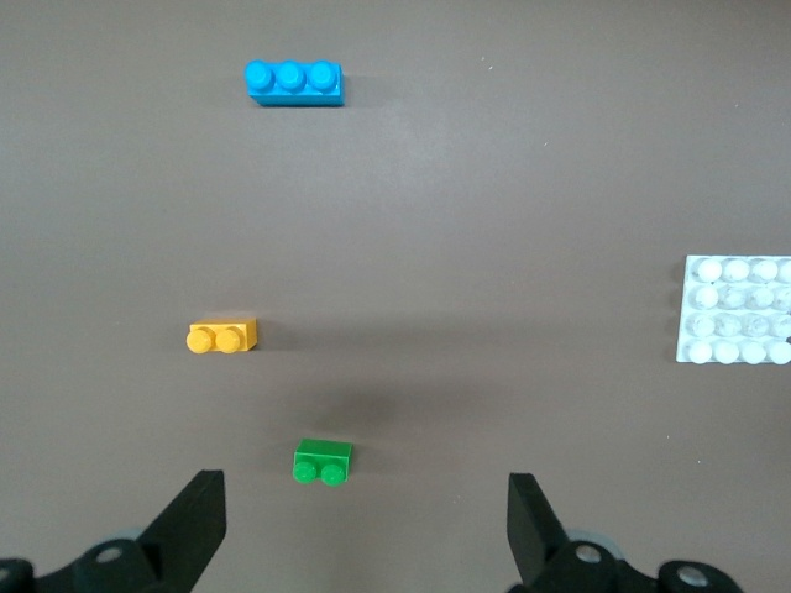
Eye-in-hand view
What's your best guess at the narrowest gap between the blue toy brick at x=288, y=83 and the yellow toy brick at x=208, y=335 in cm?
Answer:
23 cm
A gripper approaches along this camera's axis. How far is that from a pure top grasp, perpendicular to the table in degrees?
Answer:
8 deg
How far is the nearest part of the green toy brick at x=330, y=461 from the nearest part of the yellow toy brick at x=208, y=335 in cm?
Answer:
13 cm
